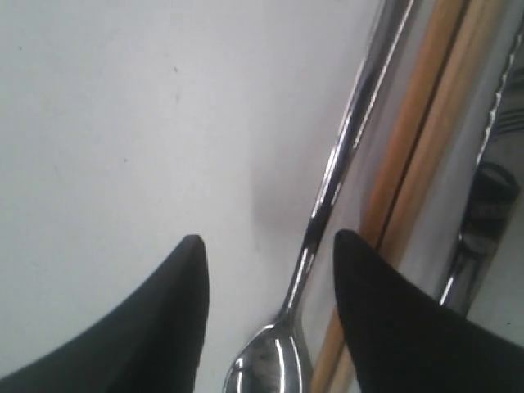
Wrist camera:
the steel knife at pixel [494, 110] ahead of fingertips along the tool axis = 0.011 metres
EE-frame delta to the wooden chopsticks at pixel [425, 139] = right by 0.048 metres, up by 0.042 metres, forward by 0.017 metres
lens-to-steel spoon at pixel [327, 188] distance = 0.135 metres
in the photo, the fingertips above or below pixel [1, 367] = above
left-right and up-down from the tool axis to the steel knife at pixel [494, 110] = right by 0.063 metres, up by 0.052 metres
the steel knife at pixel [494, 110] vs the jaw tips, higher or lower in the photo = higher
